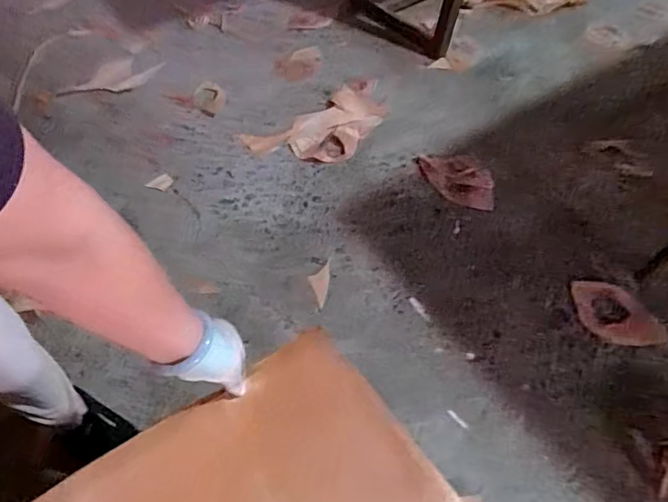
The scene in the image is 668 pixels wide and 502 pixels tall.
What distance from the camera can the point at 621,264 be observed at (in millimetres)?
1191

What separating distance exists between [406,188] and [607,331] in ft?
1.700

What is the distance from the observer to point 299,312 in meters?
1.032

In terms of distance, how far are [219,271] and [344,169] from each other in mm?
443

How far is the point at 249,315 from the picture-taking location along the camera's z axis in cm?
101.6

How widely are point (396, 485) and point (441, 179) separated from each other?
0.888 m

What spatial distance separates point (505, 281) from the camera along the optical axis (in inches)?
46.39

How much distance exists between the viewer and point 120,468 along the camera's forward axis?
1.760 ft

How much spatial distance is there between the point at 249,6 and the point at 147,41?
0.411 metres

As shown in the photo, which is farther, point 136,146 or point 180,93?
point 180,93

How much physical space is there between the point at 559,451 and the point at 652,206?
0.632m

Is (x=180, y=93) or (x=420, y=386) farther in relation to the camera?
(x=180, y=93)

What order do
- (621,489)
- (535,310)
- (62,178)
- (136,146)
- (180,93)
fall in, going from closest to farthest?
(62,178)
(621,489)
(535,310)
(136,146)
(180,93)

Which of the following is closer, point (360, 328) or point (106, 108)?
point (360, 328)

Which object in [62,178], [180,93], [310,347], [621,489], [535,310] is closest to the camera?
[62,178]

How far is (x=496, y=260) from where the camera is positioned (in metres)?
1.217

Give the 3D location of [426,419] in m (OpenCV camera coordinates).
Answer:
(0.157, 0.305, 0.937)

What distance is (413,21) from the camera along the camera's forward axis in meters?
1.736

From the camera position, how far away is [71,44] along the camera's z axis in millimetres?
1509

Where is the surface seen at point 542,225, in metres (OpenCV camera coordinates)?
(0.477, -0.059, 1.282)

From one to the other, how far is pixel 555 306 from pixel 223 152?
85.9 cm

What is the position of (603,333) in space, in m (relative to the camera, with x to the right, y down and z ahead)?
(0.528, 0.167, 1.114)

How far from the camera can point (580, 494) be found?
905mm
